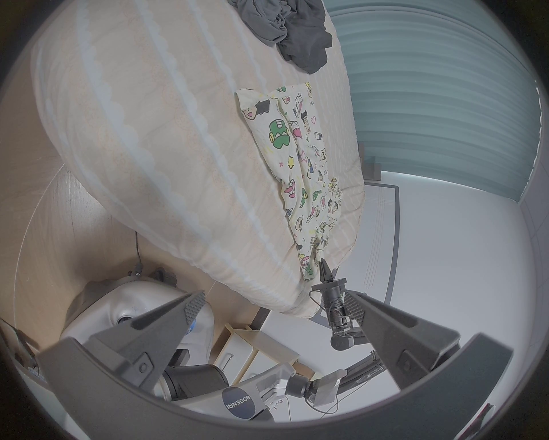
* **the surface at <246, 310> depth (from camera):** 96.3 cm
* **depth at the surface at <257, 253>:** 27.9 cm
* **range to the surface at <308, 93>:** 31.0 cm
* **the surface at <195, 137> camera distance:** 14.5 cm
* **the surface at <244, 96> distance from lens:** 17.6 cm
* **the surface at <393, 172> depth (from camera):** 145.6 cm
* **line length the surface at <308, 93> to the surface at <260, 346>:** 112.6 cm
* **the surface at <260, 346> z-depth:** 68.3 cm
